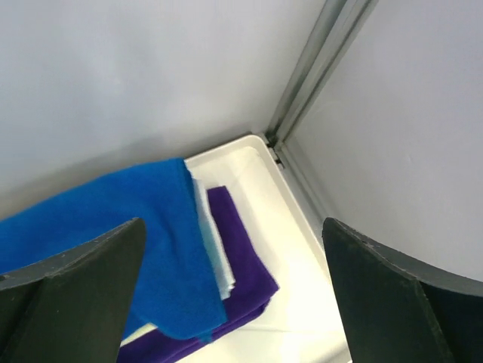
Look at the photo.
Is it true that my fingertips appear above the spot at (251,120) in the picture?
No

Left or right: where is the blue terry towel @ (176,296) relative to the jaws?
Left

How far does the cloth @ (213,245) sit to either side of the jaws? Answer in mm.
Left 22 mm

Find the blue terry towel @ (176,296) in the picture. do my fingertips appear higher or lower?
Higher

